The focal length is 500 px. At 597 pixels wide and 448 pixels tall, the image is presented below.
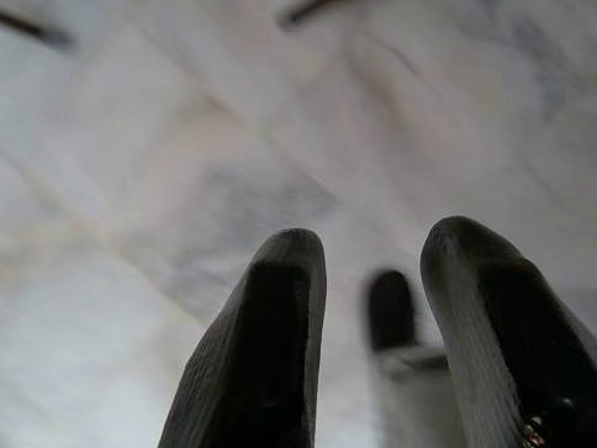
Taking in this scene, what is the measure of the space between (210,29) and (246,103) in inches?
5.98

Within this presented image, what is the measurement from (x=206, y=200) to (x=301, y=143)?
0.151 meters

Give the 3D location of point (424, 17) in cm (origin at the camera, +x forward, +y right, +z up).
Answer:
(69.0, 18.1, 29.5)

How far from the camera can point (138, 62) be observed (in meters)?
0.786

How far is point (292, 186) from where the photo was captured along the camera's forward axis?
67.6 centimetres

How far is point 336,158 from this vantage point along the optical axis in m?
0.671

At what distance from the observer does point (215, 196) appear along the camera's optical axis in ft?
2.273

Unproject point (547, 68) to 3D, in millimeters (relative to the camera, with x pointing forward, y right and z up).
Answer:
(669, 351, 220)

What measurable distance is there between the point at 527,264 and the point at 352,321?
1.915ft

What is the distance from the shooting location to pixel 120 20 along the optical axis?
0.805 meters

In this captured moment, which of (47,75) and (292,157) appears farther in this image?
(47,75)

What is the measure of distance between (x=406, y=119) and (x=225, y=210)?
0.904 ft

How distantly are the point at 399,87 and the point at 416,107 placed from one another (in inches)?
1.52

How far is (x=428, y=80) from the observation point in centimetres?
67.0

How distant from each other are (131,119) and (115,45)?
0.138m

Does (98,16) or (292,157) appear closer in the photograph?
(292,157)

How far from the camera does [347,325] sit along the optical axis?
0.653 metres

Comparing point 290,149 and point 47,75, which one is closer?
point 290,149

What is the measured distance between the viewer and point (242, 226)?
26.83 inches

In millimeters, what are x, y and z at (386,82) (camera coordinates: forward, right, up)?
(677, 122, 196)

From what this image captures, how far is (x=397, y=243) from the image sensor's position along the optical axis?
25.62 inches
